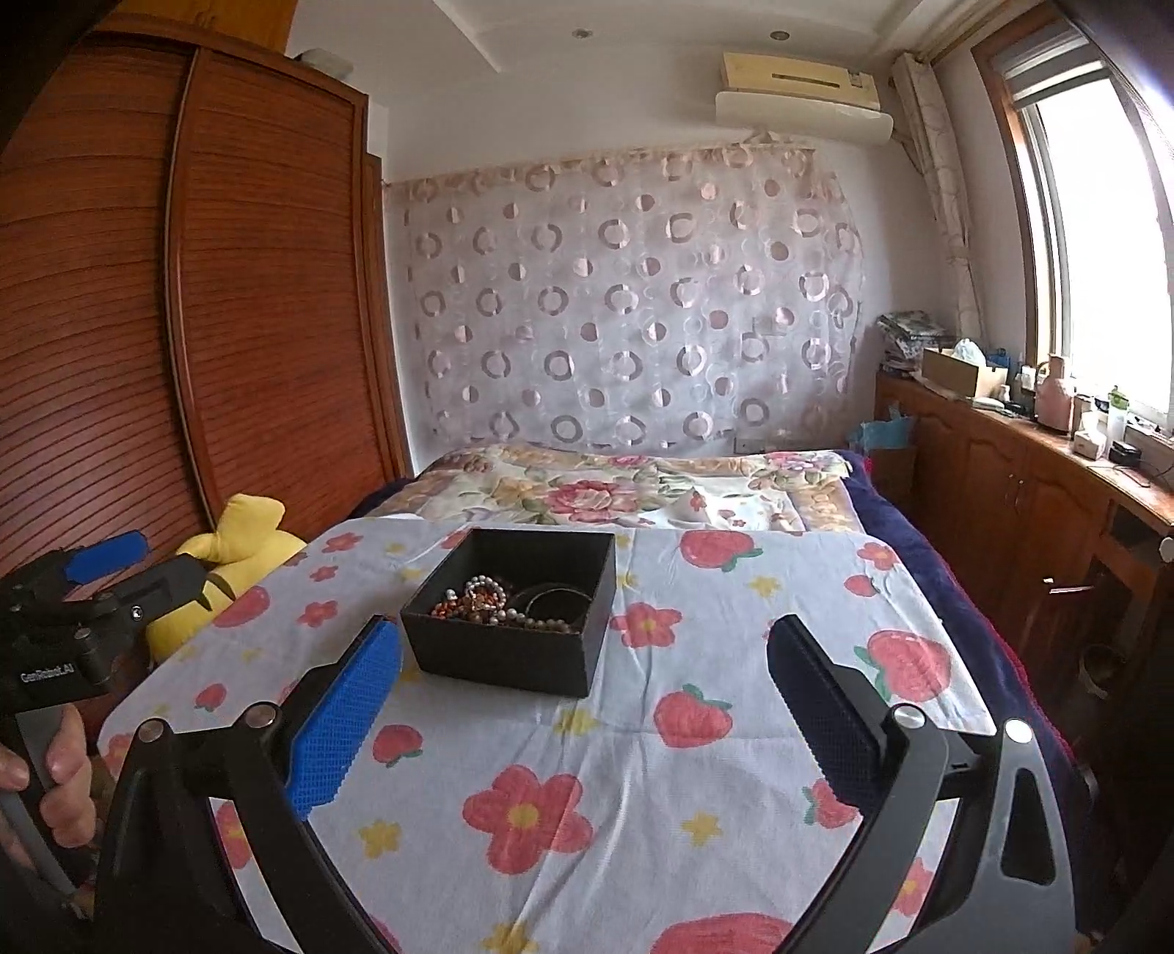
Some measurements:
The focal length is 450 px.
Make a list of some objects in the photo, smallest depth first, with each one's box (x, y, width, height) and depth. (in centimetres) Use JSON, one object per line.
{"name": "floral blanket", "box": [99, 519, 894, 435], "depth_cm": 19.1}
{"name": "black box", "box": [401, 528, 215, 170], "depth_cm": 26.4}
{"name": "yellow plush toy", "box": [146, 494, 160, 168], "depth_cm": 62.6}
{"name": "floral blanket", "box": [369, 445, 492, 86], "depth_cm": 115.9}
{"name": "wooden cabinet", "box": [876, 377, 90, 189], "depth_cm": 135.7}
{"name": "blue plastic bag", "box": [849, 404, 67, 52], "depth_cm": 154.2}
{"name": "cardboard box", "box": [868, 446, 48, 65], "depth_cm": 155.2}
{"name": "patterned curtain", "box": [389, 143, 473, 313], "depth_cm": 193.1}

